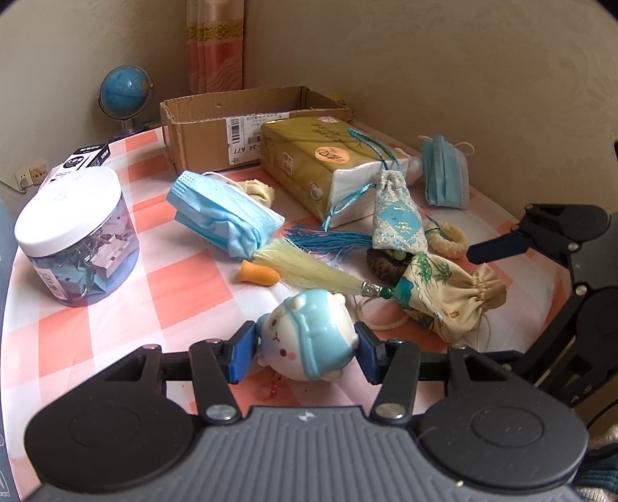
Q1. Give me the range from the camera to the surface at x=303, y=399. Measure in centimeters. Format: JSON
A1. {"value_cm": 14.5}

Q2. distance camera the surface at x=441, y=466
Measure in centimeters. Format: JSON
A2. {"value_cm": 4.0}

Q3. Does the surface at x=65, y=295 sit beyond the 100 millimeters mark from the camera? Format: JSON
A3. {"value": true}

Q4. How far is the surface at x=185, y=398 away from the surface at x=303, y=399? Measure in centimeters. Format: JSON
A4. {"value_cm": 6.7}

